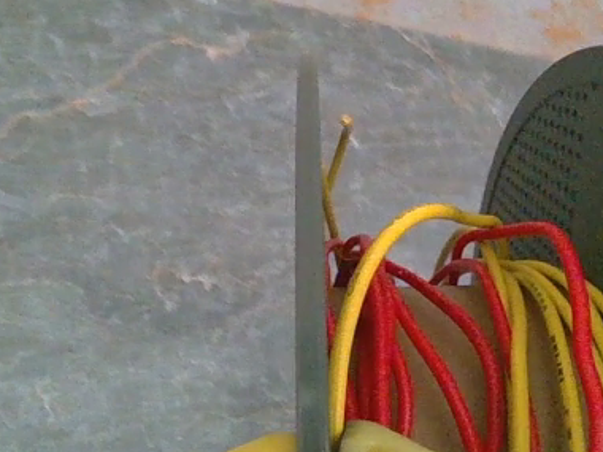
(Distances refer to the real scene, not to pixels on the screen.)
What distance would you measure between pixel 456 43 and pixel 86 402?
351mm

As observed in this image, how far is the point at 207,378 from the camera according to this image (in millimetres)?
359

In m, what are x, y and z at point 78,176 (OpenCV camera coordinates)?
(-0.140, -0.031, 0.395)

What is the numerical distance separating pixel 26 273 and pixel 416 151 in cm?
26.0

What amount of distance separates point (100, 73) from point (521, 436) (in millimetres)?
385

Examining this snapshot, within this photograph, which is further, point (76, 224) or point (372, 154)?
point (372, 154)

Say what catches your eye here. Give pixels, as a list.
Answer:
- cables (375, 324)

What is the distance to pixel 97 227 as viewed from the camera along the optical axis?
0.385 meters

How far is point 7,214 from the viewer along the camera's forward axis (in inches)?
15.05

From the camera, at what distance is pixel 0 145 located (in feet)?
1.305

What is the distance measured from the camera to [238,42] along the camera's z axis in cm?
44.4

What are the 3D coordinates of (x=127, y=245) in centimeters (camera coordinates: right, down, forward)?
(-10.5, 1.2, 38.2)

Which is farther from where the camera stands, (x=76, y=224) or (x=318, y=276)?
(x=76, y=224)

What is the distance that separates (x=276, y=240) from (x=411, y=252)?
8.7 cm

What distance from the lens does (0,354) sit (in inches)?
13.89

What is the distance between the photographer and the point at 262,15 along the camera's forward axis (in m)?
0.454

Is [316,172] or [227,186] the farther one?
[227,186]

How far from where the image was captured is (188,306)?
0.373m
